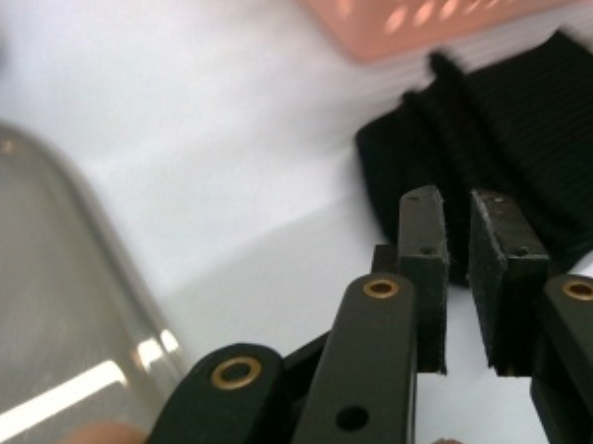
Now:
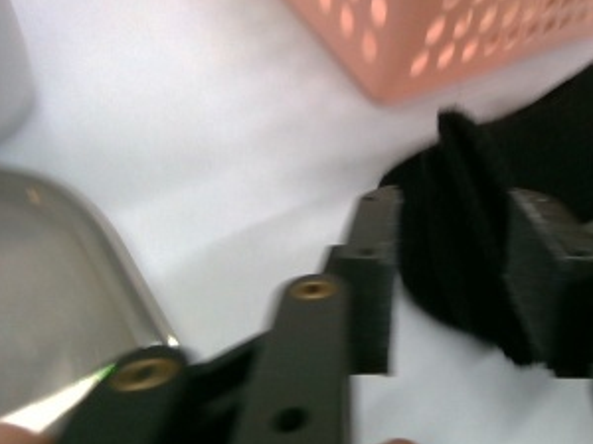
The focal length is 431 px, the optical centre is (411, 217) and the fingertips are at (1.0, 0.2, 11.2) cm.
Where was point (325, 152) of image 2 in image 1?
[302, 108]
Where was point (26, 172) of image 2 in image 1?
[7, 126]
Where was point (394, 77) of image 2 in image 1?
[370, 34]
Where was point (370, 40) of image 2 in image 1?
out of view
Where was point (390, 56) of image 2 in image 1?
[364, 12]
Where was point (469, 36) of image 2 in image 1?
out of view
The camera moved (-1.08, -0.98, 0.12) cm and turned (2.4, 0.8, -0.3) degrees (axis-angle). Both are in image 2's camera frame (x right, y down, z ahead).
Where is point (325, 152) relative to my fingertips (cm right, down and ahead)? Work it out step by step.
Match in image 1: (302, 108)
Lens distortion: small
Corrected for the turn = (302, 108) rotated by (-2.4, -0.8, 0.3) degrees = (297, 126)
Shift in x = 297 - 325 = -28 px
Pixels from centre = 297 - 411 = -114 px
Depth = (focal length * move right - pixels from centre * move ahead) / shift = (431 * (-1.08) - (-114) * 0.12) / (-28) = (-465.48 - (-13.68)) / (-28) = -451.8 / (-28) = 16.1 cm
Right of the camera = (x - centre x) * depth / focal length = (325 - 411) * 16.1 / 431 = -3.2 cm
Down from the camera = (y - centre y) * depth / focal length = (152 - 217) * 16.1 / 431 = -2.4 cm
Offset = (right, down, depth) - fingertips = (-3.2, -2.4, 16.1) - (1.0, 0.2, 11.2) = (-4.2, -2.6, 4.9) cm
Would closing now pinch that exact spot? no
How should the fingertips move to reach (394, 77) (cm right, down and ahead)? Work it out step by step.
Match in image 1: (370, 34)
Lens distortion: small
Corrected for the turn = (370, 34) rotated by (-2.4, -0.8, 0.3) degrees = (366, 54)
Shift in x = 366 - 394 = -28 px
Pixels from centre = 366 - 411 = -45 px
Depth = (focal length * move right - pixels from centre * move ahead) / shift = (431 * (-1.08) - (-45) * 0.12) / (-28) = (-465.48 - (-5.4)) / (-28) = -460.08 / (-28) = 16.4 cm
Right of the camera = (x - centre x) * depth / focal length = (394 - 411) * 16.4 / 431 = -0.6 cm
Down from the camera = (y - centre y) * depth / focal length = (77 - 217) * 16.4 / 431 = -5.3 cm
Offset = (right, down, depth) - fingertips = (-0.6, -5.3, 16.4) - (1.0, 0.2, 11.2) = (-1.6, -5.5, 5.2) cm
Would closing now pinch that exact spot? no
